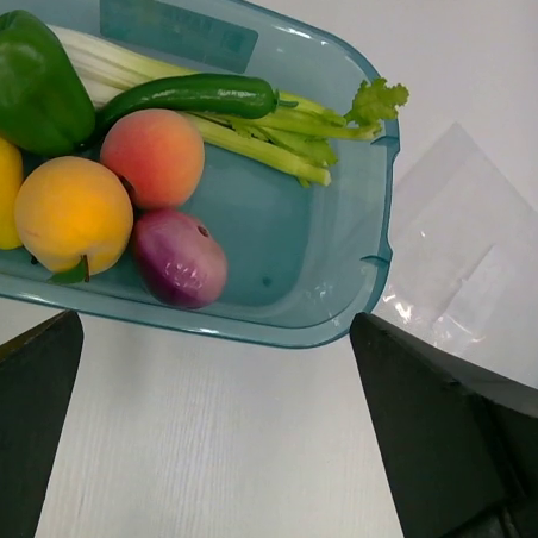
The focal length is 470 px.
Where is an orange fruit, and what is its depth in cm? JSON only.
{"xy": [73, 214], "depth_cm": 28.9}
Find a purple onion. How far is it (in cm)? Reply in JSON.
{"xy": [182, 258], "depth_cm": 31.1}
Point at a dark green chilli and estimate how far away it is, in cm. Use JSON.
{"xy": [188, 95], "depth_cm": 35.3}
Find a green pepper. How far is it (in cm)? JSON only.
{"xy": [22, 83], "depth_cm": 28.1}
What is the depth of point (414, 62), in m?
0.493
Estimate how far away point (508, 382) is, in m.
0.090
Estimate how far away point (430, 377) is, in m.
0.096
